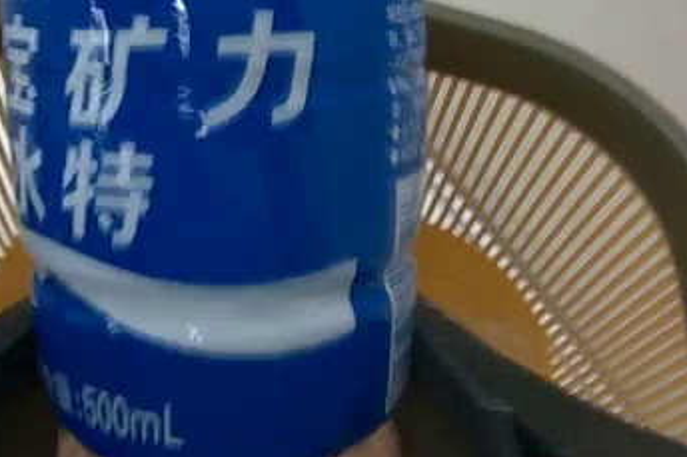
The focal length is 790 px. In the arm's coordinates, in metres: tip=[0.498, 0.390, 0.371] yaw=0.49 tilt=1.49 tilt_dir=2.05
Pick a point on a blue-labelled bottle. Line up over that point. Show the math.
Blue-labelled bottle: pixel (212, 166)
Going straight down, the gripper lands at: (228, 300)
Error right in the image ≈ -0.006 m
Error up in the image ≈ -0.011 m (measured in the arm's xy plane; from this camera angle, the point appears above the landing spot)
Image right, in the arm's axes = (cos(yaw), sin(yaw)) = (cos(0.49), sin(0.49)) = (0.882, 0.471)
Image up, in the arm's axes = (-sin(yaw), cos(yaw)) = (-0.471, 0.882)
Move = error right × image right + error up × image up = -0.006 × (0.882, 0.471) + (-0.011) × (-0.471, 0.882) = (0.000, -0.013) m
Target = tip + move = (0.498, 0.390) + (0.000, -0.013) = (0.498, 0.377) m
Distance to move = √(0.000² + (-0.013)²) = 0.013 m
Lined up before moving (within 0.02 m)? 0.013 < 0.02, so yes
